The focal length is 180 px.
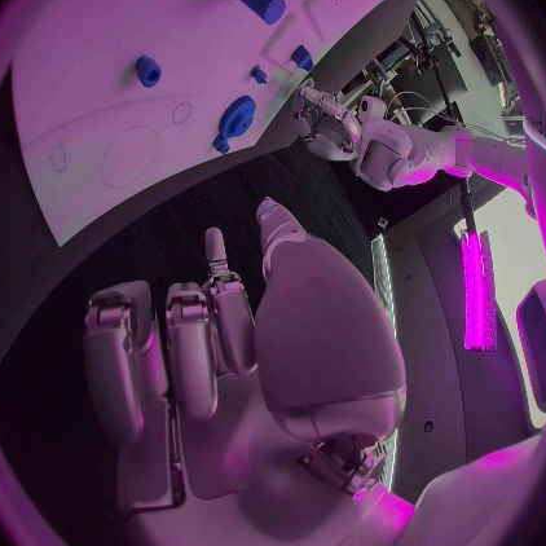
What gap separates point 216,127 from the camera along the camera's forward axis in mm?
197

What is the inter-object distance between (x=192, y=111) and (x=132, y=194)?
10.6 cm

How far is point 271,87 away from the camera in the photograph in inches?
8.16

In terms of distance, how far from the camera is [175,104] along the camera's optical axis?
0.376 feet

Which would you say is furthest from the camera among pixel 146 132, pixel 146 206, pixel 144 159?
pixel 146 206

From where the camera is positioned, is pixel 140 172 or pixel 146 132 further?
pixel 140 172

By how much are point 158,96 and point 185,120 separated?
5.4 centimetres

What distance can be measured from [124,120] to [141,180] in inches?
3.20

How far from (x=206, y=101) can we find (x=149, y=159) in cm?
8.0

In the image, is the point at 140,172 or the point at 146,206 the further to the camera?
the point at 146,206

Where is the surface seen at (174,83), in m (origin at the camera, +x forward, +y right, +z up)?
(0.094, -0.079, 0.124)

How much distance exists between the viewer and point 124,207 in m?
0.18

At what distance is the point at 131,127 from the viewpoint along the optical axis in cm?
9.4

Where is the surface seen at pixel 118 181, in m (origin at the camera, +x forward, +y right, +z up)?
(0.124, -0.157, 0.074)

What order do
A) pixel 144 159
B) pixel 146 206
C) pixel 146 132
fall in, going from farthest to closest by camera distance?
pixel 146 206 → pixel 144 159 → pixel 146 132

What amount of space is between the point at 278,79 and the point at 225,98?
10.2cm

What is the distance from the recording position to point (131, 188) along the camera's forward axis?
0.15 meters

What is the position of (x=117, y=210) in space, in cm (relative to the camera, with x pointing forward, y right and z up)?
(16.3, -20.1, 6.4)

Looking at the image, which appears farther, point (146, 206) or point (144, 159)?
point (146, 206)

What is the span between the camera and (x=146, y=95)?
8.2 centimetres

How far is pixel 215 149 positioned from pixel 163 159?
0.338ft

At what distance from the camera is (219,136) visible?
8.53 inches

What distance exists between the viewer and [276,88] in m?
0.22
